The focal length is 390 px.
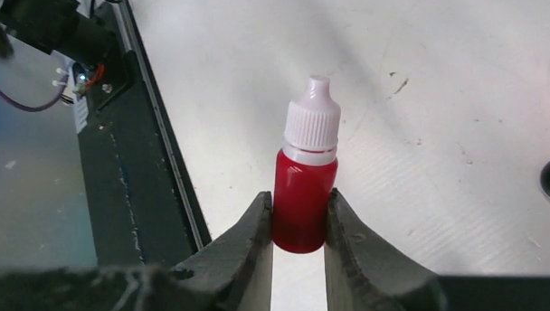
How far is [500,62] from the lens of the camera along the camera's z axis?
0.299m

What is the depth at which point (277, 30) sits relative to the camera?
0.437 meters

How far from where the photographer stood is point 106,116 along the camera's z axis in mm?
552

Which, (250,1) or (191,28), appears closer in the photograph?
(250,1)

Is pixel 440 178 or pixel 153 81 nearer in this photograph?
pixel 440 178

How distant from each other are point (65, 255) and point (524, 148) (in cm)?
52.0

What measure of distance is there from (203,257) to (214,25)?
453 mm

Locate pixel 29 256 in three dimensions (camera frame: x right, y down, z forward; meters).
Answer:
(-0.329, 0.136, 0.547)

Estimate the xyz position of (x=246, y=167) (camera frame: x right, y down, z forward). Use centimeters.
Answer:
(-2.8, 1.2, 40.1)

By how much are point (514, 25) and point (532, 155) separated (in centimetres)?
11.1

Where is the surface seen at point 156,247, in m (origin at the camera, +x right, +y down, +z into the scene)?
(-0.127, 0.099, 0.430)

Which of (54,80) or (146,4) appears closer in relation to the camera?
(146,4)

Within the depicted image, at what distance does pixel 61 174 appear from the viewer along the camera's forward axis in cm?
56.9

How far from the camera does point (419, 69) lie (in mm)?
335

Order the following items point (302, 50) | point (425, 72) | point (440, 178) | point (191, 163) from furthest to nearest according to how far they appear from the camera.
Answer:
1. point (191, 163)
2. point (302, 50)
3. point (425, 72)
4. point (440, 178)

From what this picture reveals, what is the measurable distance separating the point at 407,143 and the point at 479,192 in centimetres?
6.9

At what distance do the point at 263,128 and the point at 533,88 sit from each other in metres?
0.242

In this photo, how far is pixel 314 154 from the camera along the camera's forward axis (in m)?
0.119

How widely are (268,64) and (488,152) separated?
24.2cm

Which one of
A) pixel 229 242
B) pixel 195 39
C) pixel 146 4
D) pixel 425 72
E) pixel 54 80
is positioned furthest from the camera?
pixel 54 80

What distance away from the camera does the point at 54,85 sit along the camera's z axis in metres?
0.656

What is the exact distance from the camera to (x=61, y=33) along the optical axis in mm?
529

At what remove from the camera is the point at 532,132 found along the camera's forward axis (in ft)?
0.896
